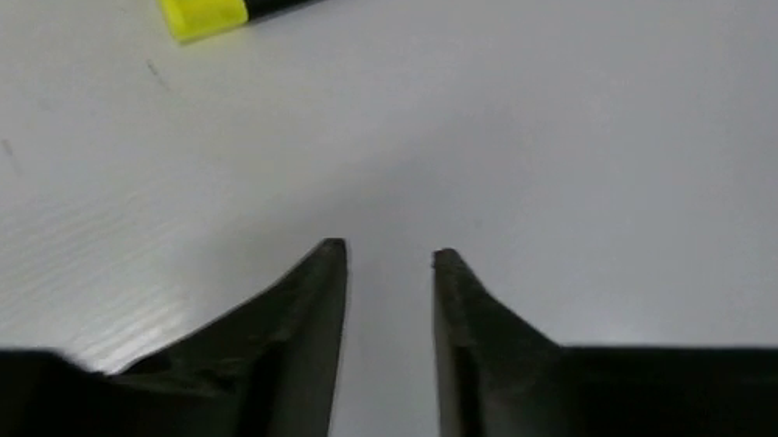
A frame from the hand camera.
- What's the remaining forward stroke to the yellow-capped black marker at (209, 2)? [inches] Tell me briefly.
- 5.6 inches.
- Check whether the yellow-capped black marker lies right of the TCP. Write 1 for yes and 0 for no.
- 0
